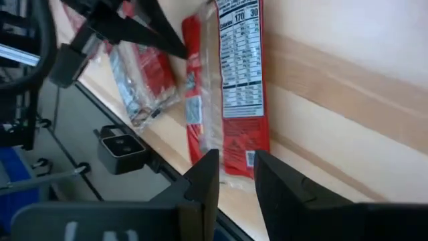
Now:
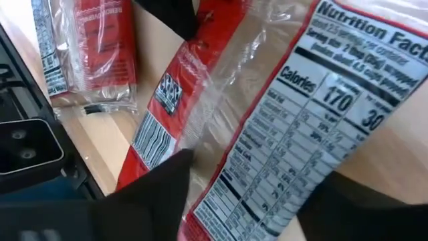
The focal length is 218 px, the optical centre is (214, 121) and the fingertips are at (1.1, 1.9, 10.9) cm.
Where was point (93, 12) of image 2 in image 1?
[146, 61]
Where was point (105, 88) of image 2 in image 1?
[160, 95]
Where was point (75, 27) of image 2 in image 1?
[139, 72]
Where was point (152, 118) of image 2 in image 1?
[188, 99]
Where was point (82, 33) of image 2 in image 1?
[144, 74]
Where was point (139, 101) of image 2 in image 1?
[180, 95]
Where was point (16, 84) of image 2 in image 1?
[112, 127]
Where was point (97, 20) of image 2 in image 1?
[149, 63]
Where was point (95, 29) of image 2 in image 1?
[149, 68]
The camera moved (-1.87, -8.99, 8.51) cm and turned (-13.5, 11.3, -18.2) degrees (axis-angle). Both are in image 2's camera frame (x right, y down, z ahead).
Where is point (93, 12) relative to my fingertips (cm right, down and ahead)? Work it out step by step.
In image 1: (146, 61)
Lens distortion: small
Without the rotation = (146, 61) rotated by (13.5, -11.3, 18.2) degrees = (121, -37)
Disparity in y = -37 − 12 = -49 px
Pixels from centre = -37 − 121 = -158 px
Depth = (focal length × move down − pixels from centre × move ahead) / disparity = (218 × (-8.99) − (-158) × 8.51) / (-49) = (-1959.82 − (-1344.58)) / (-49) = -615.24 / (-49) = 12.6 cm
Right of the camera ≈ -7.1 cm
Down from the camera ≈ -6.3 cm
From the fingertips = (right, down, depth) − fingertips = (-7.1, -6.3, 12.6) − (1.1, 1.9, 10.9) = (-8.2, -8.2, 1.7) cm
Is that point where the fingertips would close? no
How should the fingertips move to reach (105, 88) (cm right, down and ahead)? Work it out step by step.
In image 1: (160, 95)
Lens distortion: small
Without the rotation = (160, 95) rotated by (13.5, -11.3, 18.2) degrees = (128, 11)
Disparity in y = 11 − 88 = -77 px
Pixels from centre = 11 − 121 = -110 px
Depth = (focal length × move down − pixels from centre × move ahead) / disparity = (218 × (-8.99) − (-110) × 8.51) / (-77) = (-1959.82 − (-936.1)) / (-77) = -1023.72 / (-77) = 13.3 cm
Right of the camera = (x − centre x) × depth / focal length = (105 − 214) × 13.3 / 218 = -6.7 cm
Down from the camera = (y − centre y) × depth / focal length = (88 − 121) × 13.3 / 218 = -2.0 cm
From the fingertips = (right, down, depth) − fingertips = (-6.7, -2.0, 13.3) − (1.1, 1.9, 10.9) = (-7.8, -3.9, 2.4) cm
Is that point where the fingertips would close? no
